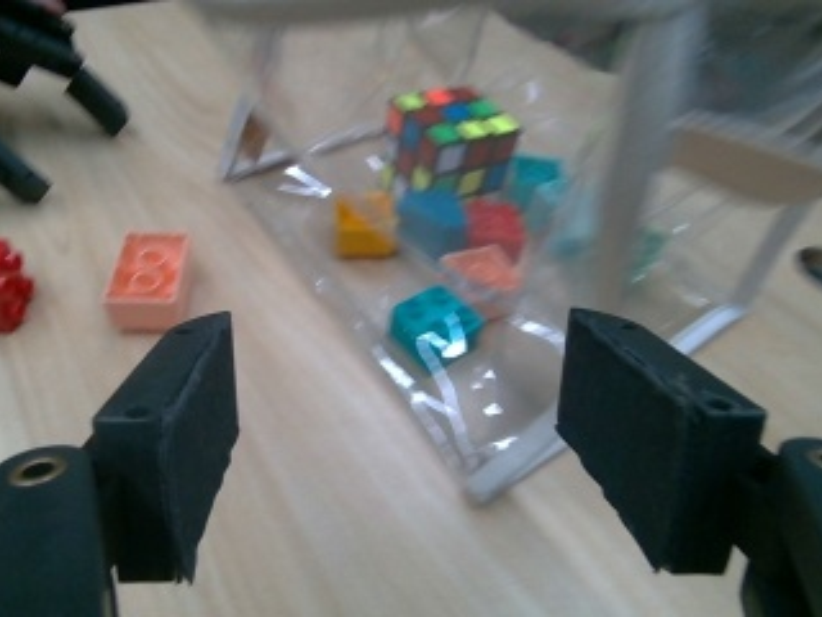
Measured side to side, is the orange brick @ 147,284 larger than 6 centimetres?
No.
